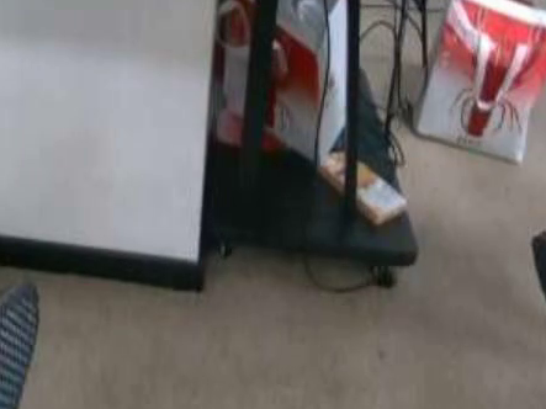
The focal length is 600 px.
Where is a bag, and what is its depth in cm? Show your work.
Pixel: (501, 46)
Edge pixels: (433, 53), (540, 91)
Span in the image = √((540 - 433)² + (91 - 53)²) = 114 px
Real span ≈ 26.6 cm
Depth = focal length · real span / span in the image = 600 · 26.6 / 114 = 140.0 cm
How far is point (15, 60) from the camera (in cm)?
90.9
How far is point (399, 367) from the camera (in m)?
1.034
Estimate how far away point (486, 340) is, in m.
1.106
